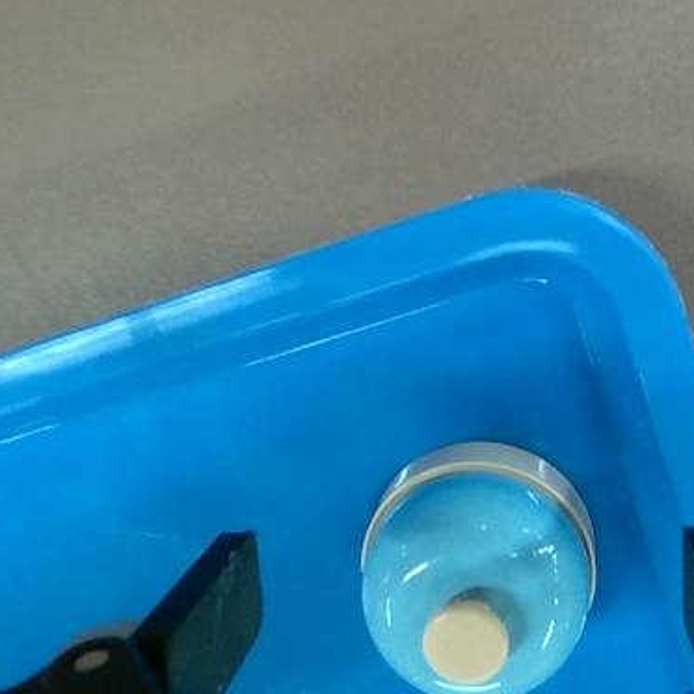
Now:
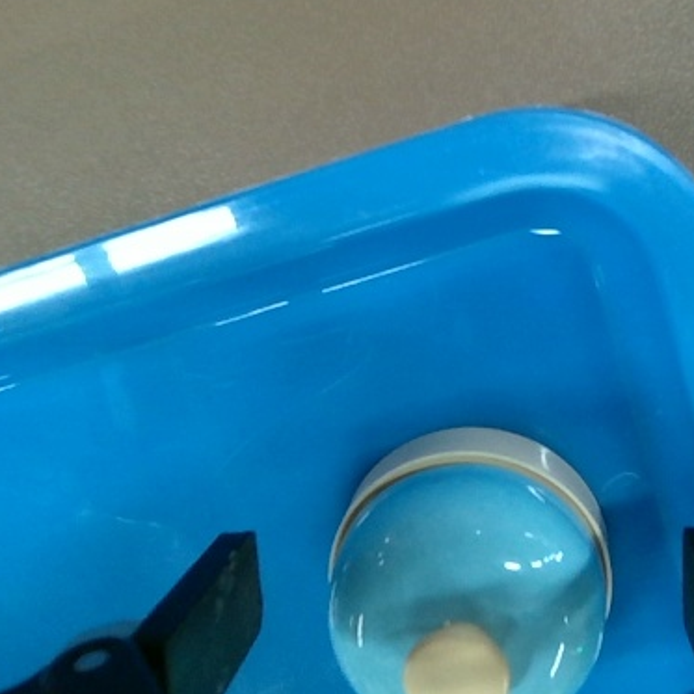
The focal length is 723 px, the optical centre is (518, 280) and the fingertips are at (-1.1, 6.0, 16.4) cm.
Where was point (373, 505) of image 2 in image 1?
[395, 507]
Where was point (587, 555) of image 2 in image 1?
[574, 547]
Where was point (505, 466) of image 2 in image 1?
[504, 473]
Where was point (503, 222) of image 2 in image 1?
[499, 275]
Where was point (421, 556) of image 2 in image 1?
[437, 548]
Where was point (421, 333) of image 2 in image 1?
[432, 366]
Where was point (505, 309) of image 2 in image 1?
[503, 345]
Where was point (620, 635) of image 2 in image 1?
[606, 617]
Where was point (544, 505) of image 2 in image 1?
[538, 505]
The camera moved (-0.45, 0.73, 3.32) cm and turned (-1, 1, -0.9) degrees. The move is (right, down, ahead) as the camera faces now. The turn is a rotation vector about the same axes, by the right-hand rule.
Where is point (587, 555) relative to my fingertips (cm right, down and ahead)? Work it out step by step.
In image 1: (574, 547)
Lens distortion: small
With the camera's turn undone = (574, 547) rotated by (1, -1, 0.9) degrees = (557, 533)
Shift in x = 557 - 587 = -30 px
Pixels from centre = 557 - 518 = 39 px
Depth = (focal length × move right - pixels from centre × move ahead) / shift = (723 × (-0.45) - 39 × 3.32) / (-30) = (-325.35 - 129.48) / (-30) = -454.83 / (-30) = 15.2 cm
Right of the camera = (x - centre x) × depth / focal length = (587 - 518) × 15.2 / 723 = 1.5 cm
Down from the camera = (y - centre y) × depth / focal length = (555 - 280) × 15.2 / 723 = 5.8 cm
Offset = (right, down, depth) - fingertips = (1.5, 5.8, 15.2) - (-1.1, 6.0, 16.4) = (2.6, -0.2, -1.2) cm
Between the fingers? maybe
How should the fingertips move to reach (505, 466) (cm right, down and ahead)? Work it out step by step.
In image 1: (504, 473)
Lens distortion: small
With the camera's turn undone = (504, 473) rotated by (1, -1, 0.9) degrees = (489, 459)
Shift in x = 489 - 505 = -16 px
Pixels from centre = 489 - 518 = -29 px
Depth = (focal length × move right - pixels from centre × move ahead) / shift = (723 × (-0.45) - (-29) × 3.32) / (-16) = (-325.35 - (-96.28)) / (-16) = -229.07 / (-16) = 14.3 cm
Right of the camera = (x - centre x) × depth / focal length = (505 - 518) × 14.3 / 723 = -0.3 cm
Down from the camera = (y - centre y) × depth / focal length = (466 - 280) × 14.3 / 723 = 3.7 cm
Offset = (right, down, depth) - fingertips = (-0.3, 3.7, 14.3) - (-1.1, 6.0, 16.4) = (0.8, -2.3, -2.1) cm
Between the fingers? no
